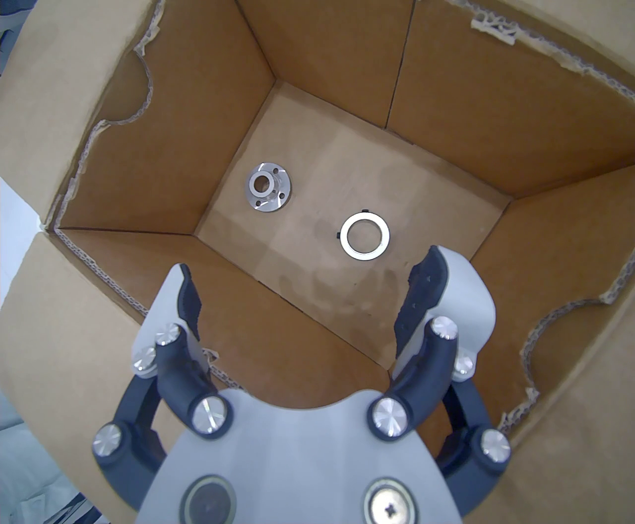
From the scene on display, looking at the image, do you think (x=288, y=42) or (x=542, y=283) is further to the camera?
(x=288, y=42)

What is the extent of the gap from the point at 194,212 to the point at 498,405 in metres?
0.32

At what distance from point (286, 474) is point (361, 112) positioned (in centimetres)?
28.5

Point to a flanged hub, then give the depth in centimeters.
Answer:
(267,186), 27.6 centimeters

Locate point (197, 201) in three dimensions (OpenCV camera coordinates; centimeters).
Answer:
(-13.0, -6.0, 27.9)

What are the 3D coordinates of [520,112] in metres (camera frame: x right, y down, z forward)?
(0.133, -0.086, 0.132)

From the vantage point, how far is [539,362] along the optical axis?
0.11 metres

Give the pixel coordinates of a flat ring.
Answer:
[365, 235]

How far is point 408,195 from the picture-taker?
0.808 feet

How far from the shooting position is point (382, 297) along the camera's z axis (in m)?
0.26

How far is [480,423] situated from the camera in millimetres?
67

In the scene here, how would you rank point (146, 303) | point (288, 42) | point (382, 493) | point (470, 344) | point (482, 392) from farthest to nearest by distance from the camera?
point (288, 42) → point (146, 303) → point (482, 392) → point (470, 344) → point (382, 493)

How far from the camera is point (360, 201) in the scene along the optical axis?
25.8 cm

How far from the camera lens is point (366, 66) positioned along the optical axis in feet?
0.57

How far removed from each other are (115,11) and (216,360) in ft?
0.79

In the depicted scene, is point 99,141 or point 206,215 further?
point 206,215

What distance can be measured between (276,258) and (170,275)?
17.8 cm

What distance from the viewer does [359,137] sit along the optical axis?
10.08 inches

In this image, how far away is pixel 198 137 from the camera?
0.747 ft
